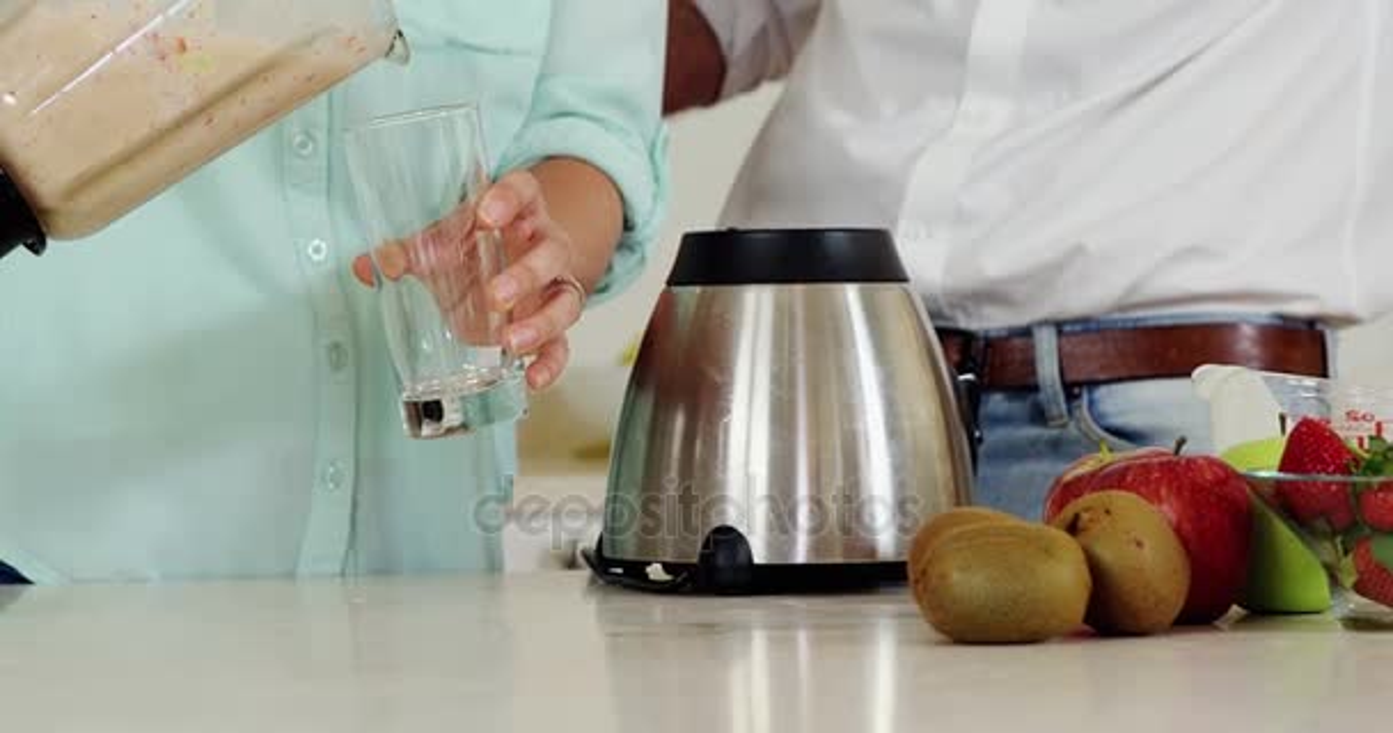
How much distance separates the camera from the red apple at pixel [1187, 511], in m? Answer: 1.39 m
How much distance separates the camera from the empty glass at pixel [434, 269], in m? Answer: 1.45 m
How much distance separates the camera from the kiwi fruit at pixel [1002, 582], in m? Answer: 1.33 m
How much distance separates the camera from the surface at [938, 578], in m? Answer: 1.33 m
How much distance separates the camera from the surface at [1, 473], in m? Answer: 1.65 m
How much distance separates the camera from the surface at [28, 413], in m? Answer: 1.64 m
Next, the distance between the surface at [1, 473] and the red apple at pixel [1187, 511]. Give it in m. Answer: 0.58 m
